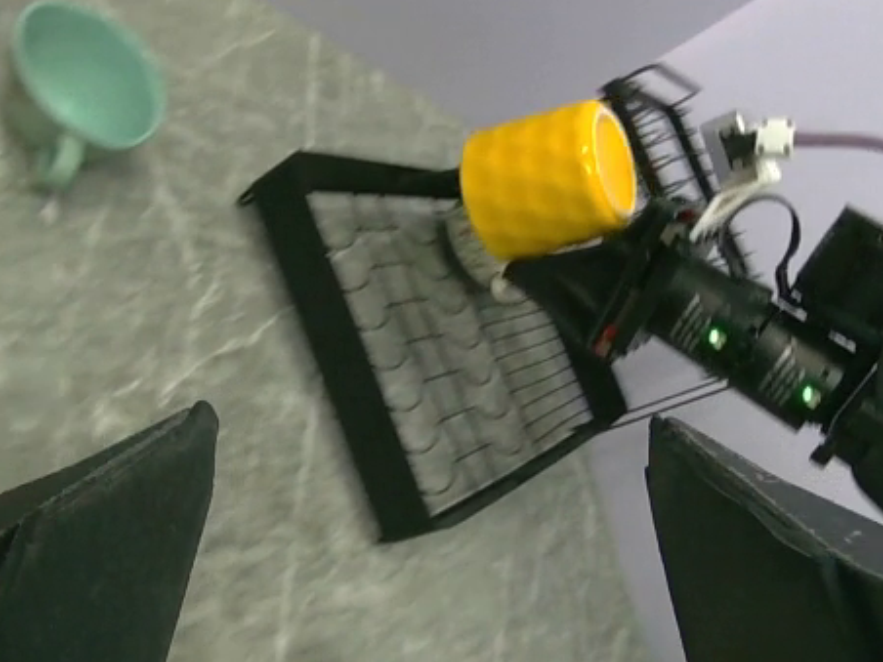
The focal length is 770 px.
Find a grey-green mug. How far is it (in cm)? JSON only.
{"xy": [86, 100], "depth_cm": 47.0}
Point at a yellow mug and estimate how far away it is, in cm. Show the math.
Pixel: (547, 178)
Edges: (466, 205), (631, 158)
Size in pixels = sqrt((631 - 466)^2 + (205 - 158)^2) = 172 px
Physical size ≈ 10.8 cm
Distance from the camera = focal length * physical size / size in pixels = 770 * 10.8 / 172 = 48.3 cm
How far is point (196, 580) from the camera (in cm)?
42.9
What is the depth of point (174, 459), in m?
0.129
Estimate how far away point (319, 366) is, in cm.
53.7
